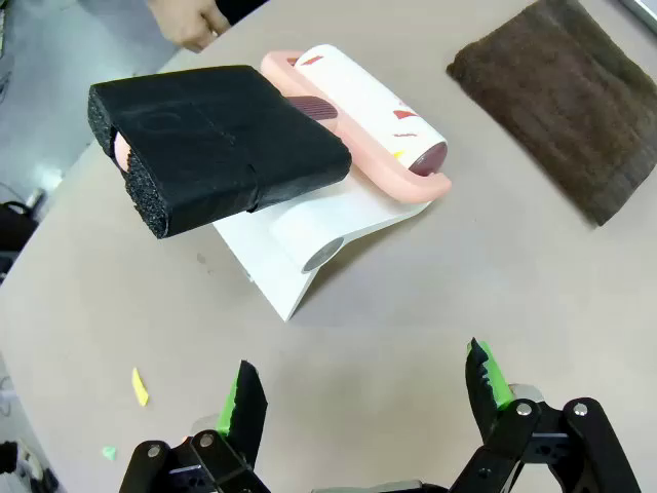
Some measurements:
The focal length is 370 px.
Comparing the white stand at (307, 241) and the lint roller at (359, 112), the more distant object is the lint roller.
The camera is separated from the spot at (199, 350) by 25.3 centimetres.
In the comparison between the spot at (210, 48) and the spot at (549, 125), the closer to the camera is the spot at (549, 125).
